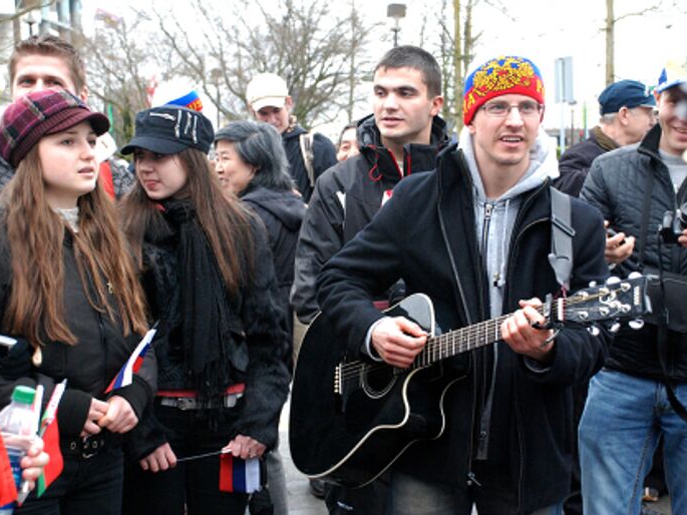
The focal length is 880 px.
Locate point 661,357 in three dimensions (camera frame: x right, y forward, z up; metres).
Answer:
(1.21, 3.36, -0.38)

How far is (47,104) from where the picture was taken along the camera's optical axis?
312 cm

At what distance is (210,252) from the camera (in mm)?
3623

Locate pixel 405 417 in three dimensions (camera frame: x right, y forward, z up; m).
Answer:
(0.21, 2.92, -0.53)

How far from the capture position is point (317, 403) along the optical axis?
3600 mm

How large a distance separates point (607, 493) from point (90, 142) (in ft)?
8.17

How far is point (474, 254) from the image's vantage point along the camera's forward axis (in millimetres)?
2914

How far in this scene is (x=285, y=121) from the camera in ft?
25.7

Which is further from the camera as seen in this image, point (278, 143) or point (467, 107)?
point (278, 143)

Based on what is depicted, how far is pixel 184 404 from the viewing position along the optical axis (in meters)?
3.53

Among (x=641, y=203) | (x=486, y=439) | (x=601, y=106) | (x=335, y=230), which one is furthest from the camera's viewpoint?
(x=601, y=106)

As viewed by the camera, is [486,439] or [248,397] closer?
[486,439]

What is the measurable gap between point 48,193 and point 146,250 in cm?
52

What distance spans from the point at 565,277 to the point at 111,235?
1.62 metres

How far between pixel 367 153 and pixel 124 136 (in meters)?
23.5

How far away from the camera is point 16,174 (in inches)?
122

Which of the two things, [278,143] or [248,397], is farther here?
[278,143]

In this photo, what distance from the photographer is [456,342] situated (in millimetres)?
2846

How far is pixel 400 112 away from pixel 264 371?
1448 millimetres

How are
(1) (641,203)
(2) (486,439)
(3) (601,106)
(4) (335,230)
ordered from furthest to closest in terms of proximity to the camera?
(3) (601,106) → (4) (335,230) → (1) (641,203) → (2) (486,439)

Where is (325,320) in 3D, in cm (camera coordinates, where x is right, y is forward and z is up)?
(-7, 363, -26)

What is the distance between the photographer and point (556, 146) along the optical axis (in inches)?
131

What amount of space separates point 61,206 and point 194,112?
2.76ft
